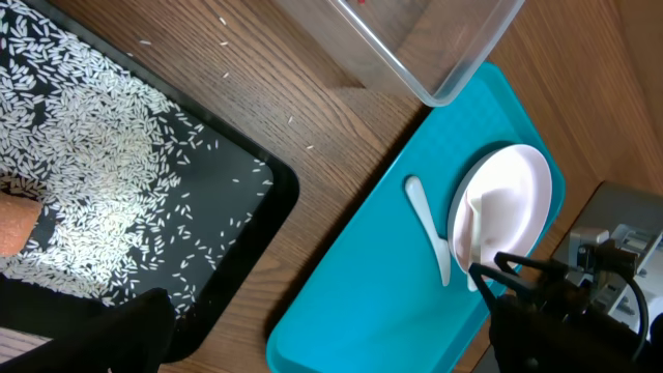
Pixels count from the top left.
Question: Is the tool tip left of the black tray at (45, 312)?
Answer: No

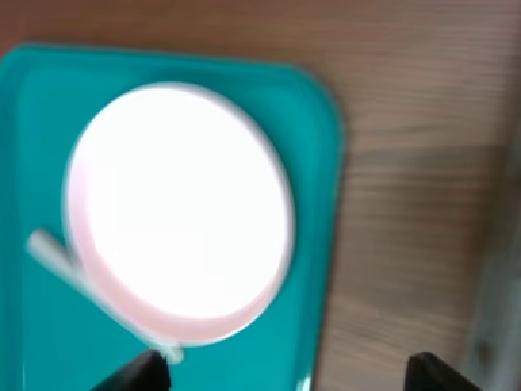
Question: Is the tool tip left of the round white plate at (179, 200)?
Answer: No

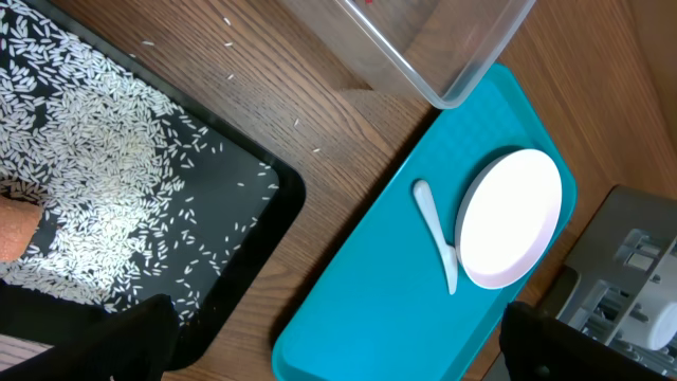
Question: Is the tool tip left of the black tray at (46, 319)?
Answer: No

